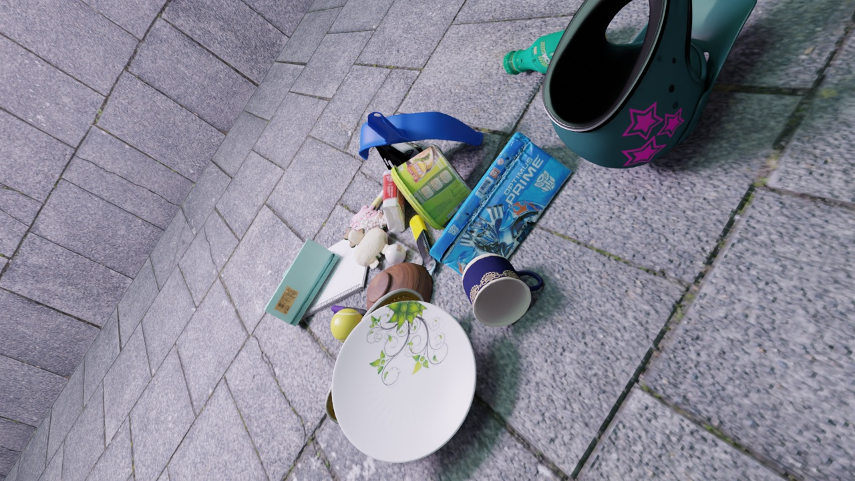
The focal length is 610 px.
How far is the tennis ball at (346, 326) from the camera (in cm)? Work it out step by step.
Edges: (355, 309), (334, 337)
Actual size ≈ 6.7 cm
Apparent size = sqrt((355 - 334)^2 + (337 - 309)^2) = 35 px
Distance from the camera = focal length * actual size / apparent size = 610 * 6.7 / 35 = 116.8 cm
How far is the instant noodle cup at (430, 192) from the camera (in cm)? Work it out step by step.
Edges: (396, 166), (444, 228)
Actual size ≈ 14.2 cm
Apparent size = sqrt((444 - 396)^2 + (228 - 166)^2) = 78 px
Distance from the camera = focal length * actual size / apparent size = 610 * 14.2 / 78 = 111.1 cm
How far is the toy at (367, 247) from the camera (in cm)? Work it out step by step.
Edges: (371, 228), (371, 268)
Actual size ≈ 8.2 cm
Apparent size = 268 - 228 = 40 px
Distance from the camera = focal length * actual size / apparent size = 610 * 8.2 / 40 = 125.0 cm
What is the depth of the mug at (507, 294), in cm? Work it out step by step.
Edges: (462, 286), (543, 286)
Actual size ≈ 11.9 cm
Apparent size = 543 - 462 = 81 px
Distance from the camera = focal length * actual size / apparent size = 610 * 11.9 / 81 = 89.6 cm
